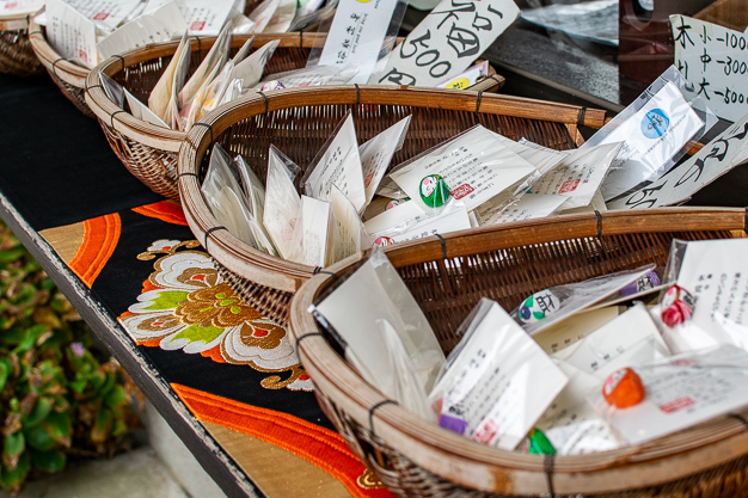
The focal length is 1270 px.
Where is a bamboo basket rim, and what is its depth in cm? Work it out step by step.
Position in the image: (329, 96)
Edges: (182, 207), (601, 110)
Apparent span = √((601 - 182)² + (207 - 110)²) = 430 px
Real span ≈ 36.4 cm
Distance from the camera = focal length · real span / apparent span = 1270 · 36.4 / 430 = 107.5 cm
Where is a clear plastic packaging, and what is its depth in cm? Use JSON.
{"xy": [699, 393], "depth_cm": 71.8}
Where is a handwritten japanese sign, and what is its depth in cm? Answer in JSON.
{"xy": [697, 170], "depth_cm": 96.1}
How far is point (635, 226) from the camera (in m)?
0.901
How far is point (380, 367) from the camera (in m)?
0.784
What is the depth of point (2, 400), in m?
1.656
